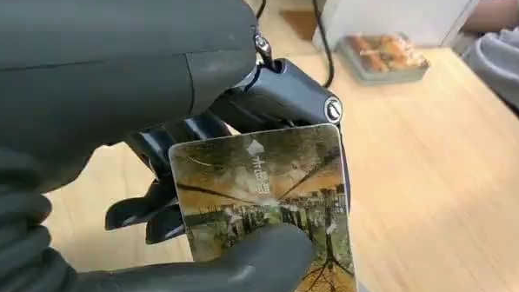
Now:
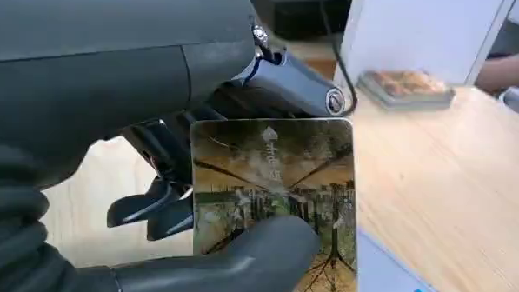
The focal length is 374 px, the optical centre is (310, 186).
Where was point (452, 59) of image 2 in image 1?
[435, 20]
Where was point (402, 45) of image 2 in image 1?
[387, 9]
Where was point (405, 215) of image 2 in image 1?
[367, 213]
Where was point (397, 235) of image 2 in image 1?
[358, 236]
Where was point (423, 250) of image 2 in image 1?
[378, 251]
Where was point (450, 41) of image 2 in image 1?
[436, 3]
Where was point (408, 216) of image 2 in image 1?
[369, 215]
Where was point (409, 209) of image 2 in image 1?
[371, 207]
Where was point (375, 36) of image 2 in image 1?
[360, 1]
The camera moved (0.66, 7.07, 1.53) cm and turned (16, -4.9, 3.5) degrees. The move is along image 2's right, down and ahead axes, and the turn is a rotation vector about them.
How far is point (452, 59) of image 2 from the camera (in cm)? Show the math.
Same point in image 1: (435, 20)
Lens distortion: small
Corrected for the turn = (435, 20) rotated by (-16, 4.9, -3.5) degrees = (453, 123)
Shift in y = 123 - 59 = 64 px
Pixels from centre = 123 - 186 = -63 px
Depth = (focal length * move down - pixels from centre * move ahead) / shift = (374 * 7.07 - (-63) * 1.53) / 64 = (2644.18 - (-96.39)) / 64 = 2740.57 / 64 = 42.8 cm
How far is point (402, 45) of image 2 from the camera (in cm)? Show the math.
Same point in image 1: (387, 9)
Lens distortion: small
Corrected for the turn = (387, 9) rotated by (-16, 4.9, -3.5) degrees = (406, 118)
Shift in y = 118 - 45 = 73 px
Pixels from centre = 118 - 186 = -68 px
Depth = (focal length * move down - pixels from centre * move ahead) / shift = (374 * 7.07 - (-68) * 1.53) / 73 = (2644.18 - (-104.04)) / 73 = 2748.22 / 73 = 37.6 cm
